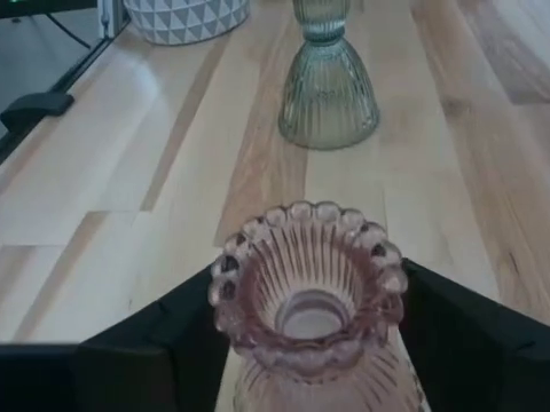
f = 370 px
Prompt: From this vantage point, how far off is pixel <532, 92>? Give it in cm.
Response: Roughly 24.3 cm from the viewpoint.

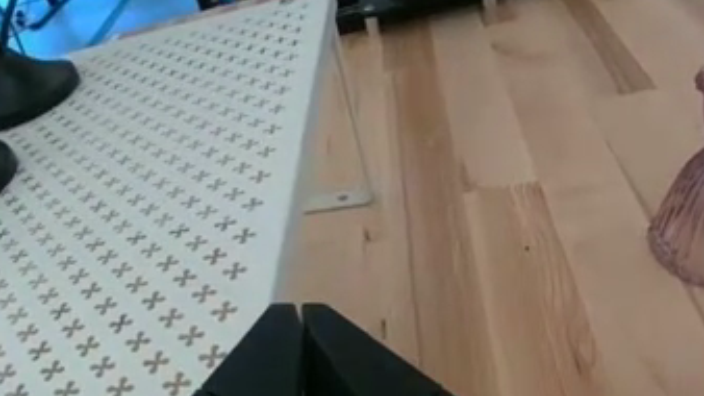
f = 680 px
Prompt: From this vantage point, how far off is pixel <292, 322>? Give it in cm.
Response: Roughly 9.7 cm from the viewpoint.

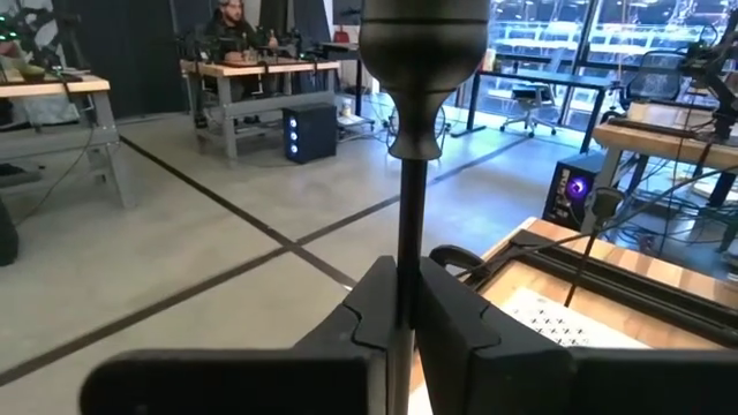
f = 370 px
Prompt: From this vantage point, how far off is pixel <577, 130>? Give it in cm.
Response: Roughly 419.0 cm from the viewpoint.

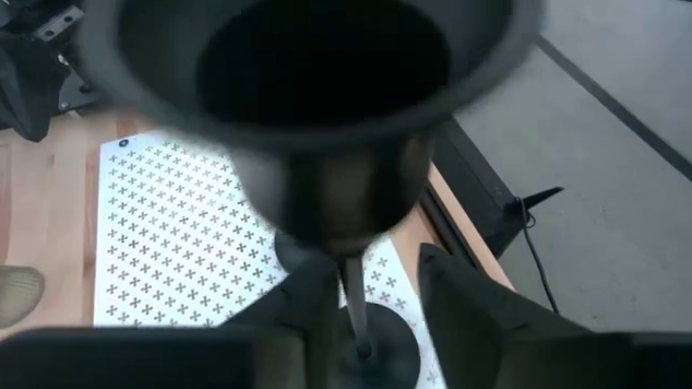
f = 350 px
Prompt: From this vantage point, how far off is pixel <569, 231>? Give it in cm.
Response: Roughly 128.7 cm from the viewpoint.

